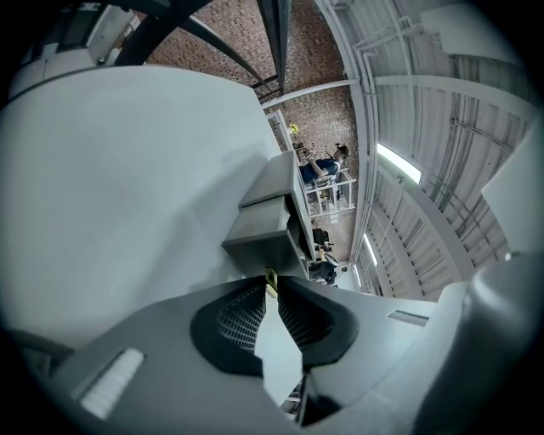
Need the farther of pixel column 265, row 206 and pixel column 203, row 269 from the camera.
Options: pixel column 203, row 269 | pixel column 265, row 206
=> pixel column 265, row 206
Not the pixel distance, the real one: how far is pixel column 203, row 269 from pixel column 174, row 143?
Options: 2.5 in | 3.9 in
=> 3.9 in
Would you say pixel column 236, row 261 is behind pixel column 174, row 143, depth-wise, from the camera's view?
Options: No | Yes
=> Yes
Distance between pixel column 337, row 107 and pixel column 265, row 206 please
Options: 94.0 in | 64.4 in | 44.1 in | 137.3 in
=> 137.3 in
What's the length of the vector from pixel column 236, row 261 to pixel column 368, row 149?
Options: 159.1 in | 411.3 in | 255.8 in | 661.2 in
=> 159.1 in
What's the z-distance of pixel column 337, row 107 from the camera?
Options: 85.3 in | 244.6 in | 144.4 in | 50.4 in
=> 85.3 in
